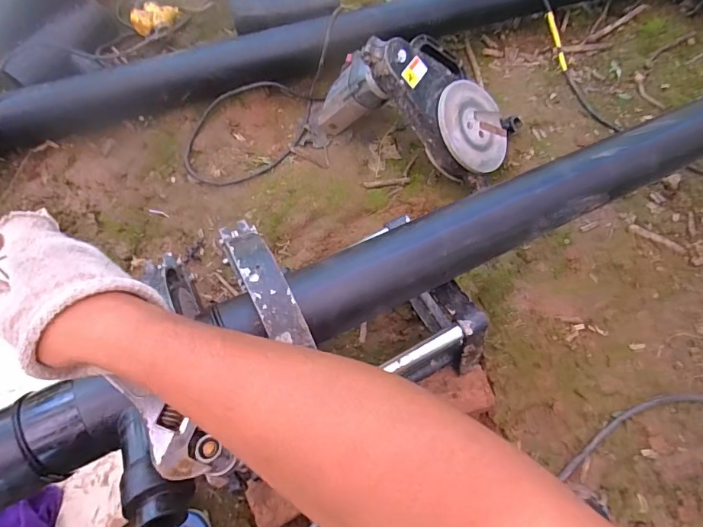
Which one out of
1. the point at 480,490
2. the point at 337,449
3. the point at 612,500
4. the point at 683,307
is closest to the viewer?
the point at 480,490

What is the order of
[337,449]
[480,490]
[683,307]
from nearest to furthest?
[480,490] → [337,449] → [683,307]

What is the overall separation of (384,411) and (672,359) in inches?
29.91

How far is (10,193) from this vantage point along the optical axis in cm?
80.0

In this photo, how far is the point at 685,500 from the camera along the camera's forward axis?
0.64 m

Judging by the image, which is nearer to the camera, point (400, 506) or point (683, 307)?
point (400, 506)

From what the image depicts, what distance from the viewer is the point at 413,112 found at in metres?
0.71

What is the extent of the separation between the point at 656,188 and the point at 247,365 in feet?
3.02

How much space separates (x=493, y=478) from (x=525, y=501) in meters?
0.01

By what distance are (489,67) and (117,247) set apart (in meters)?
0.88

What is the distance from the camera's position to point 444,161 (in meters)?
0.75

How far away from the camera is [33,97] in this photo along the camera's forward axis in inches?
30.79

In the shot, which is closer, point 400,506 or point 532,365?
point 400,506

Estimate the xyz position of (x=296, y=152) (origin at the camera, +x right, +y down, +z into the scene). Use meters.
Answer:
(-0.112, -0.226, 0.863)

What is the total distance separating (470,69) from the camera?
969 millimetres

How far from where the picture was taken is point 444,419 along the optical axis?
0.19 m

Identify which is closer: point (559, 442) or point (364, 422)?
point (364, 422)

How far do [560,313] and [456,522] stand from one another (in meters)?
0.66

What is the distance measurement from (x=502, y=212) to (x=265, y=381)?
0.39 m

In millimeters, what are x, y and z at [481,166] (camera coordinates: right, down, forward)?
(232, -174, 759)

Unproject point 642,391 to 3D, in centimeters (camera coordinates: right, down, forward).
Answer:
(48.0, 21.1, 70.1)

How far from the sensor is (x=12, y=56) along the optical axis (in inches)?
30.81

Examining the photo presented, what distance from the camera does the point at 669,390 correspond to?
2.296 feet
